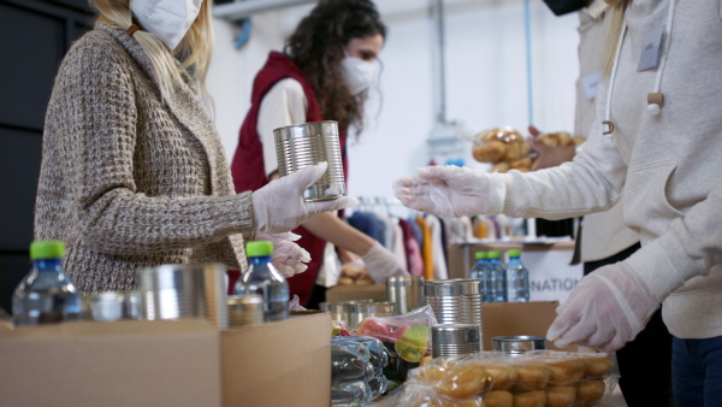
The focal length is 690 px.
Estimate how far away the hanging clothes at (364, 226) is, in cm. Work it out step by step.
Edge pixels: (347, 217), (384, 239)
True size: about 29.2 cm
Size in pixels = sqrt((384 - 347)^2 + (239 - 217)^2) = 43 px
Depth = focal length * true size / size in pixels = 690 * 29.2 / 43 = 468.6 cm
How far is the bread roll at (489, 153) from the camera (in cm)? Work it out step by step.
Edge pixels: (472, 151), (506, 151)
True size: about 14.1 cm
Size in pixels = 506 - 472 = 34 px
Depth = focal length * true size / size in pixels = 690 * 14.1 / 34 = 286.1 cm
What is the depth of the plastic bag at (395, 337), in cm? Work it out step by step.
Edge pixels: (355, 333), (431, 333)
True size: about 14.0 cm
Size in pixels = 431 - 355 = 76 px
Depth = focal length * true size / size in pixels = 690 * 14.0 / 76 = 127.1 cm
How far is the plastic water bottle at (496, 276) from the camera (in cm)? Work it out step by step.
Edge pixels: (495, 250), (500, 302)
True size: about 16.7 cm
Size in pixels = sqrt((500 - 495)^2 + (302 - 250)^2) = 52 px
Depth = focal length * true size / size in pixels = 690 * 16.7 / 52 = 221.6 cm
